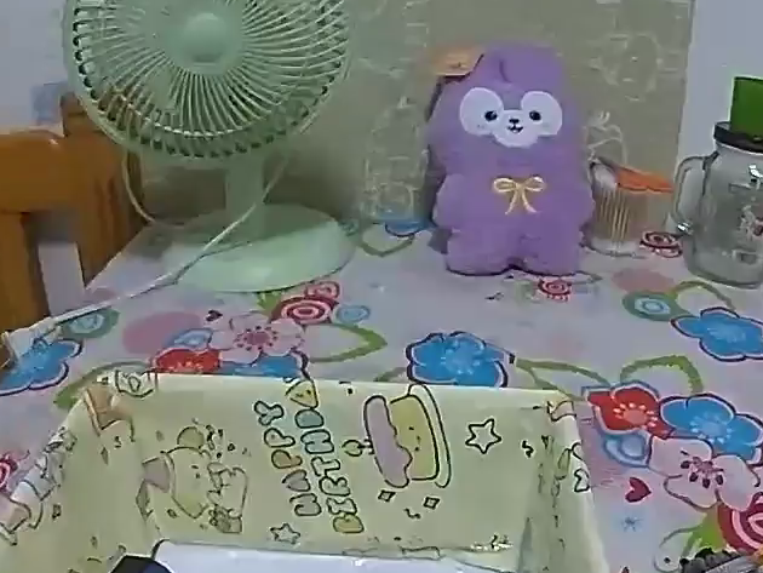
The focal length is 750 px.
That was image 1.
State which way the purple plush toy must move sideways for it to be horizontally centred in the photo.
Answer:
left
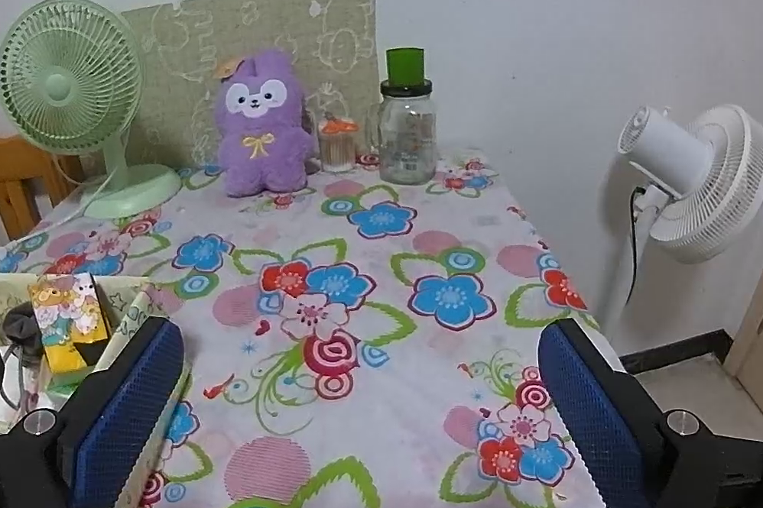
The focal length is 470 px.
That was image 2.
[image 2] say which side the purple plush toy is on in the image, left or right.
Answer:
left
